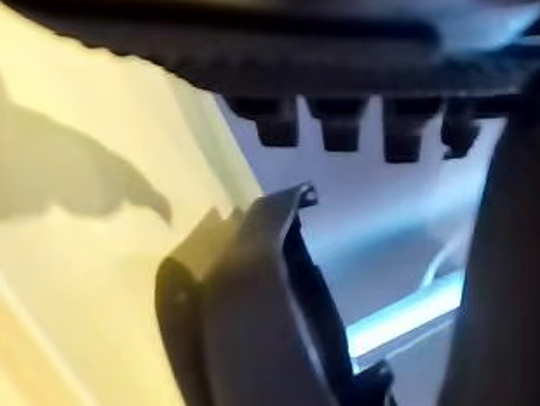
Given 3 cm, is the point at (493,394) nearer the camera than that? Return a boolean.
False
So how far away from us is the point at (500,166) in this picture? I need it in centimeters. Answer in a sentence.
In this image, the depth of the point at (500,166) is roughly 6.2 cm.
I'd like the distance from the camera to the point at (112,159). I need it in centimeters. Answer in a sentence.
Measured from the camera, the point at (112,159) is 19.4 cm away.
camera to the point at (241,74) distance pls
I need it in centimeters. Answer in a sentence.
From the viewpoint of this photo, the point at (241,74) is 7.2 cm away.
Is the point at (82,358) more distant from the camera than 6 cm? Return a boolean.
True
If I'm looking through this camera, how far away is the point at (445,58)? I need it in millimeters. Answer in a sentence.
From where the picture was taken, the point at (445,58) is about 60 mm away.
